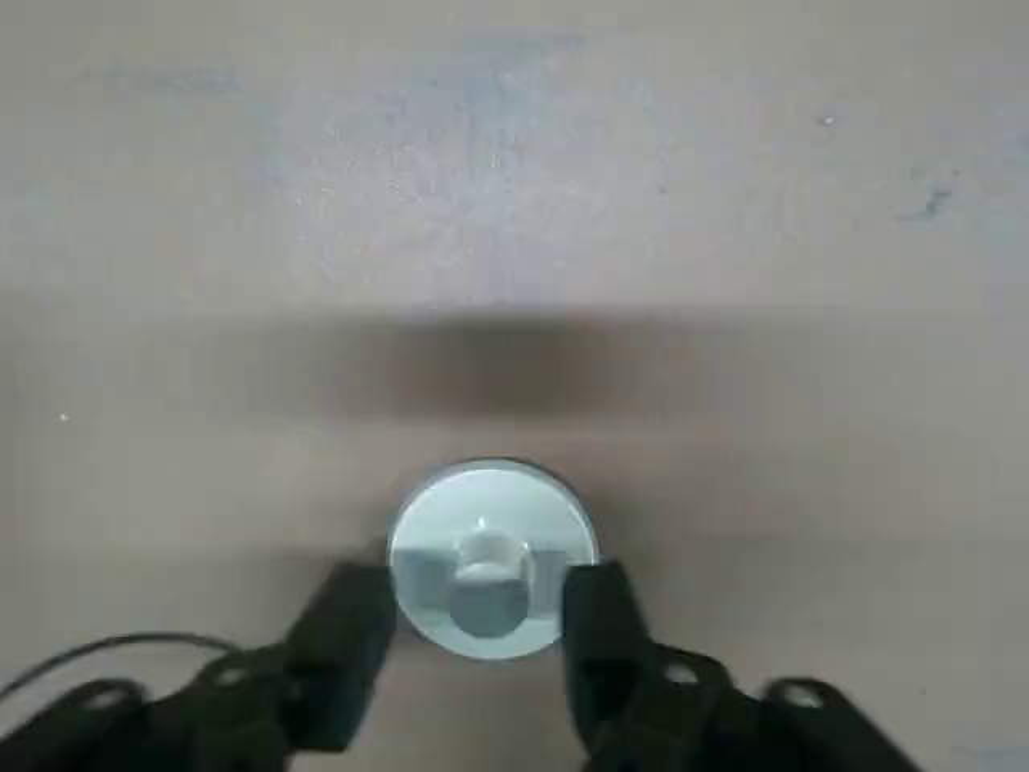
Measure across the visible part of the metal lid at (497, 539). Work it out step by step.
Physical size ≈ 5.9 cm
Opposite edges: (440, 645), (536, 468)
Size in pixels = sqrt((536 - 440)^2 + (645 - 468)^2) = 201 px
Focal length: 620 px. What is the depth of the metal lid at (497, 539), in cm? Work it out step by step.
Distance = focal length * physical size / size in pixels = 620 * 5.9 / 201 = 18.2 cm
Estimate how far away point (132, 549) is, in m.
0.188
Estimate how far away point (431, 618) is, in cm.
18.1
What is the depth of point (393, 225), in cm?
17.0
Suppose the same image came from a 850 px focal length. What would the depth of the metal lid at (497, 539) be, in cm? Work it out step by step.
Distance = focal length * physical size / size in pixels = 850 * 5.9 / 201 = 25.0 cm
